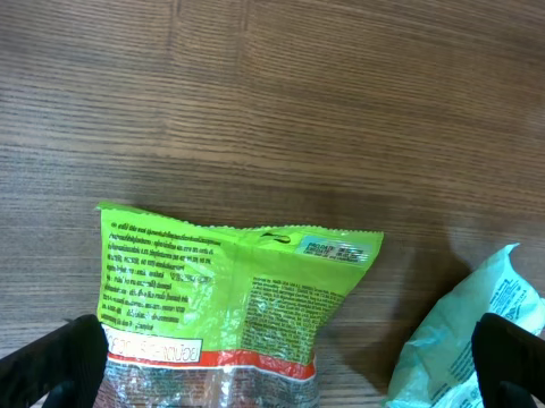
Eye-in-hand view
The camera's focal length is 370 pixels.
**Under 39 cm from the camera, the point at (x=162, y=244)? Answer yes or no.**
Yes

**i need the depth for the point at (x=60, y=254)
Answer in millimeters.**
Somewhere near 194 mm.

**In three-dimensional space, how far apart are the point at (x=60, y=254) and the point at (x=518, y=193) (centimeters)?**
roughly 29 cm

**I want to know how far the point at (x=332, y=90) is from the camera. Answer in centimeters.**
It's roughly 22 cm from the lens.

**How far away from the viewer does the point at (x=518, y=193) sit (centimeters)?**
25 cm from the camera.

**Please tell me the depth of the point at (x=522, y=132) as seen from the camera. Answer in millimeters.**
About 248 mm from the camera.

